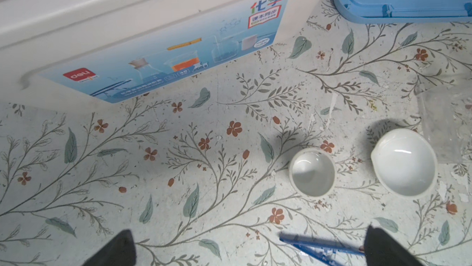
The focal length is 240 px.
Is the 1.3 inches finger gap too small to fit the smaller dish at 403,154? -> yes
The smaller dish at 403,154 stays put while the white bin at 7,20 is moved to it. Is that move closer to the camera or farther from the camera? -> farther
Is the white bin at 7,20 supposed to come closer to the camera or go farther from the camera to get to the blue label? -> farther
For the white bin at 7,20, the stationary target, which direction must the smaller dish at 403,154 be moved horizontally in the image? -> left
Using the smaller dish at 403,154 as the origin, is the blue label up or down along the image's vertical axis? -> up
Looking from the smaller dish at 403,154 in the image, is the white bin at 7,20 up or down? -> up
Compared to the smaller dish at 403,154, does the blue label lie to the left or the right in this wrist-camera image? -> left
